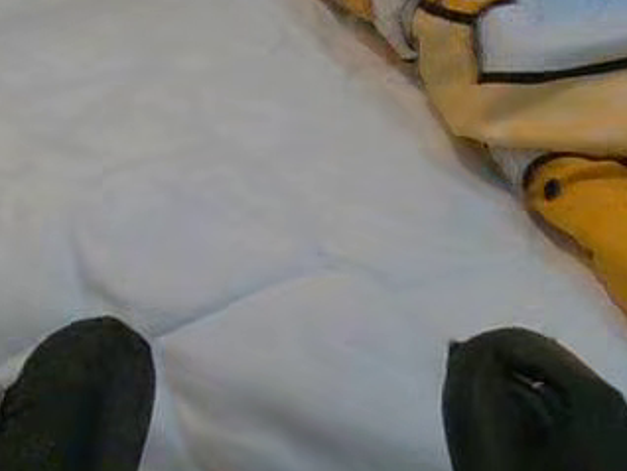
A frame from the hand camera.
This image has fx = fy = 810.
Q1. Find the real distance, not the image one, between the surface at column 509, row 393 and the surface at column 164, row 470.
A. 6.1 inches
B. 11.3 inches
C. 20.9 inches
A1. B

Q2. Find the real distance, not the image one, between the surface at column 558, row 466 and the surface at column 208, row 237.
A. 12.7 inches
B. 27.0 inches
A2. A

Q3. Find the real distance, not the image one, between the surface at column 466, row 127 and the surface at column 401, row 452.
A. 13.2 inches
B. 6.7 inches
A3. B

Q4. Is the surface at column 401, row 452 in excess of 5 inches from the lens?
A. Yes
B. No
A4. A

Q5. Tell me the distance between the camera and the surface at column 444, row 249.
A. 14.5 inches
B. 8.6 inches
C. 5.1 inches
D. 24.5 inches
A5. A

